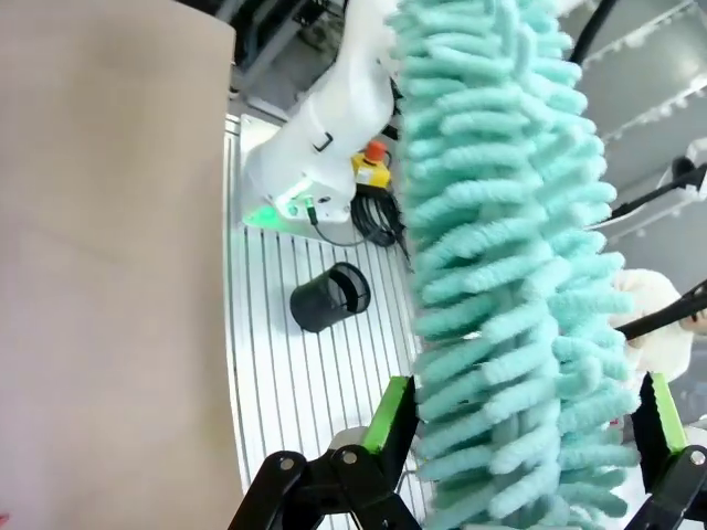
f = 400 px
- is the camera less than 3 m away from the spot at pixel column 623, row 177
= Yep
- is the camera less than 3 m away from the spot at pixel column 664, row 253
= Yep
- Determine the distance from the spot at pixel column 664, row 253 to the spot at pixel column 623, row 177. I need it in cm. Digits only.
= 57.4
